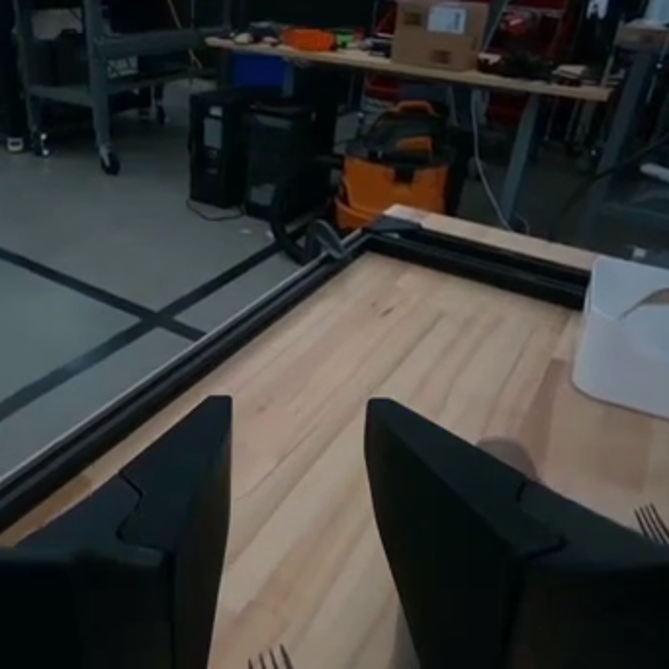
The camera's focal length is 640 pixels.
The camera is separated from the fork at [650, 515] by four hundred thirty-eight millimetres.
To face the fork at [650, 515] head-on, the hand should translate two hundred sixty-six millimetres right and two hundred twenty millimetres down.
